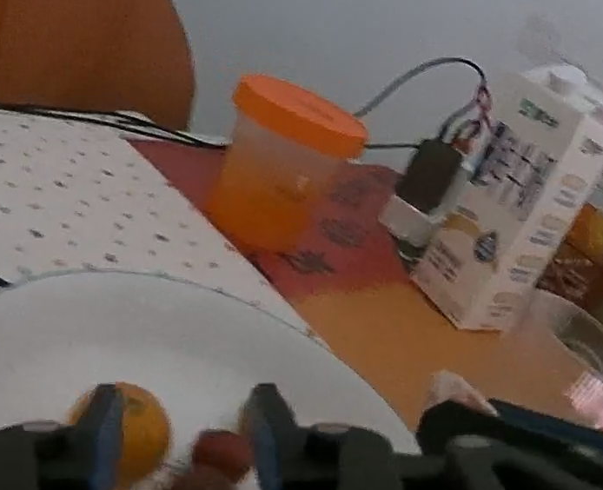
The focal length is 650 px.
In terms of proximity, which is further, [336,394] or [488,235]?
[488,235]

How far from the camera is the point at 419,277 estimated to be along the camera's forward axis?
1.772 ft

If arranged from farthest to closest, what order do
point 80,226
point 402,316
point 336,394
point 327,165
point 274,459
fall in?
point 402,316 > point 327,165 > point 80,226 > point 336,394 > point 274,459

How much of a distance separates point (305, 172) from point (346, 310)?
3.90 inches

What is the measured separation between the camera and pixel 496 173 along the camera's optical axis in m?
0.487

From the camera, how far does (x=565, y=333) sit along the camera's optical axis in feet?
1.187

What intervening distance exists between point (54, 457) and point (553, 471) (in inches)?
3.11

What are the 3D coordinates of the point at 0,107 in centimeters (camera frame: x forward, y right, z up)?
(47.0, -23.9, 11.2)

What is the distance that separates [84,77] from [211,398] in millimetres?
543

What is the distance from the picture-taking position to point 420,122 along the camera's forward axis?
35.12 inches

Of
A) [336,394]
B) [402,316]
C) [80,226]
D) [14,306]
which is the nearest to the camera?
[14,306]

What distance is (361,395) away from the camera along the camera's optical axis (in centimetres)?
29.1

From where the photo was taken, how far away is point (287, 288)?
17.14 inches

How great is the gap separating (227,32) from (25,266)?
0.877m

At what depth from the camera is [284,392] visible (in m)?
0.291

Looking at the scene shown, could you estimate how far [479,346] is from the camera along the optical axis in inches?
19.74

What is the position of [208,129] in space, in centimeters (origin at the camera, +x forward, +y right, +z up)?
(113.6, -16.3, 20.8)

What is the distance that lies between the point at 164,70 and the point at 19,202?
406 millimetres

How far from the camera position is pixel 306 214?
0.469 m

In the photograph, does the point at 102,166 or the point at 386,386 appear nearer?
the point at 386,386

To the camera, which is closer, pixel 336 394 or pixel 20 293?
pixel 20 293

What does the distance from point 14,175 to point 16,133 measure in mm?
70

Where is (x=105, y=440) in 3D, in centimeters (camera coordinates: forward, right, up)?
(10.7, -3.4, -3.5)
